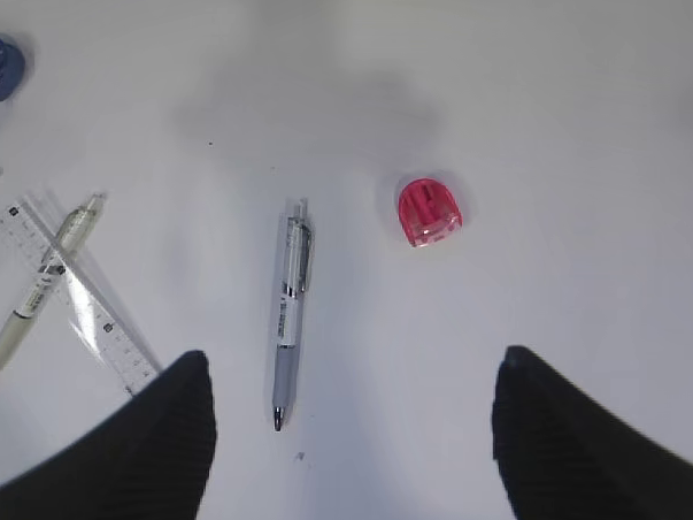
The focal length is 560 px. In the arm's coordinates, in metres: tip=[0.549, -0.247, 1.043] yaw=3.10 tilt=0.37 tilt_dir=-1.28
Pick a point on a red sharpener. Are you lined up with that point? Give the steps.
Red sharpener: at (430, 216)
Where the gripper would land: (389, 256)
Offset right in the picture ≈ 0.026 m
Offset up in the picture ≈ 0.027 m
Picture right, in the arm's axes = (cos(yaw), sin(yaw)) = (cos(3.10), sin(3.10)) = (-0.999, 0.042)
Picture up, in the arm's axes = (-sin(yaw), cos(yaw)) = (-0.042, -0.999)
Move = offset right * picture right + offset up * picture up = 0.026 * (-0.999, 0.042) + 0.027 * (-0.042, -0.999) = (-0.027, -0.026) m
New position = tip + move = (0.549, -0.247) + (-0.027, -0.026) = (0.522, -0.273) m
Length of the move = sqrt((-0.027)^2 + (-0.026)^2) = 0.037 m
Lined up (within 0.02 m)? 0.037 >= 0.02, so no
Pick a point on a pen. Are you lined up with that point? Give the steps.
Pen: at (298, 245)
Where the gripper would land: (389, 256)
Offset right in the picture ≈ -0.060 m
Offset up in the picture ≈ 0.007 m
Picture right, in the arm's axes = (cos(yaw), sin(yaw)) = (cos(3.10), sin(3.10)) = (-0.999, 0.042)
Picture up, in the arm's axes = (-sin(yaw), cos(yaw)) = (-0.042, -0.999)
Move = offset right * picture right + offset up * picture up = -0.060 * (-0.999, 0.042) + 0.007 * (-0.042, -0.999) = (0.060, -0.010) m
New position = tip + move = (0.549, -0.247) + (0.060, -0.010) = (0.609, -0.257) m
Length of the move = sqrt(0.060^2 + (-0.010)^2) = 0.061 m
Lined up (within 0.02 m)? 0.061 >= 0.02, so no
